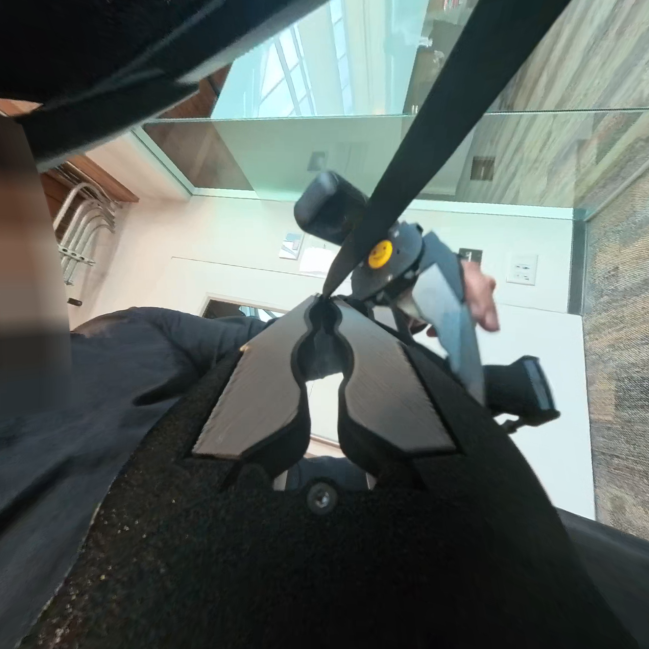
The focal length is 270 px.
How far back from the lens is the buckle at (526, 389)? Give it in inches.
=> 6.5
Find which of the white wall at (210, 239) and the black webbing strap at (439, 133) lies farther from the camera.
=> white wall
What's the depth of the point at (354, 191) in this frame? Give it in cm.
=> 19.9
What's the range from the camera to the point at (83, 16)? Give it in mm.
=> 79
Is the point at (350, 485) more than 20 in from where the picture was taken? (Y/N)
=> N
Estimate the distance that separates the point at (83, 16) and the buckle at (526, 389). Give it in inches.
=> 9.8
